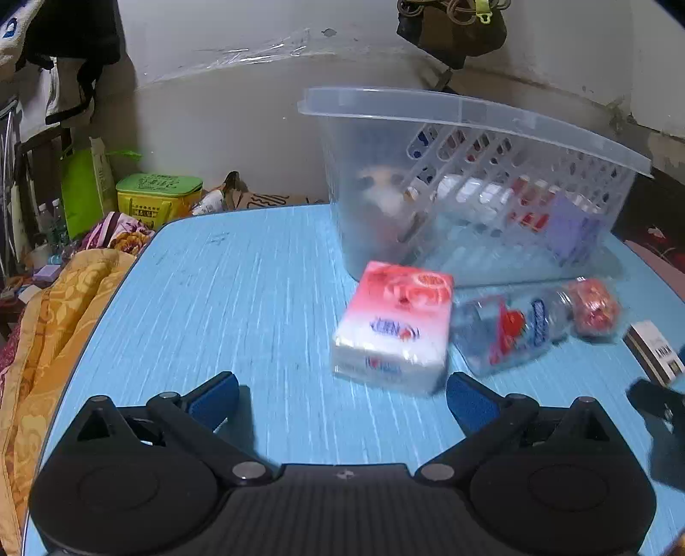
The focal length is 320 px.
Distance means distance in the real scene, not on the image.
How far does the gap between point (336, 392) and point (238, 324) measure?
7.7 centimetres

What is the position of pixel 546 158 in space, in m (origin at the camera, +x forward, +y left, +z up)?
(0.144, -0.120, 0.085)

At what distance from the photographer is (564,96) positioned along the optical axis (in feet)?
2.37

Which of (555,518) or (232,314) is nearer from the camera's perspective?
(555,518)

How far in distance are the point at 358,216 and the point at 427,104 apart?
3.04 inches

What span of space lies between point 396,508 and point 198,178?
104.0 cm

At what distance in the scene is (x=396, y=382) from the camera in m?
0.15

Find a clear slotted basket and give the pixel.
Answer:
(471, 184)

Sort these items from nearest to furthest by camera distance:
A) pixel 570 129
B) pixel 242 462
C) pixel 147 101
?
pixel 242 462 < pixel 570 129 < pixel 147 101

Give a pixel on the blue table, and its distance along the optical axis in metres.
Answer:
(240, 291), 0.214 metres

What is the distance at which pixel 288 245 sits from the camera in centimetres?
26.3

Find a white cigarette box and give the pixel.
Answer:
(653, 353)

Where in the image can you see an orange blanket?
(56, 317)

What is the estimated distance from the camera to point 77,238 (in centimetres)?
70.0

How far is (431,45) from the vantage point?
0.54 metres

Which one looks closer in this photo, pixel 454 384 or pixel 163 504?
pixel 163 504

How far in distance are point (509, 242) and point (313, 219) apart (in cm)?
18.2

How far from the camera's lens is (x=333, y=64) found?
0.72m

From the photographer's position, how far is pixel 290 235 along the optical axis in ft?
0.90

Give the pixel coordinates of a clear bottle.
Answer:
(510, 329)

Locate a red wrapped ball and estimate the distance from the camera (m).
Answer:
[595, 306], 0.159 m

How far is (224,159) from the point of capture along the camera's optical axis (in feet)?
2.86

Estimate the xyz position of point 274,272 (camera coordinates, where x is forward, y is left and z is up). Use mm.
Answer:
(231, 50, 22)
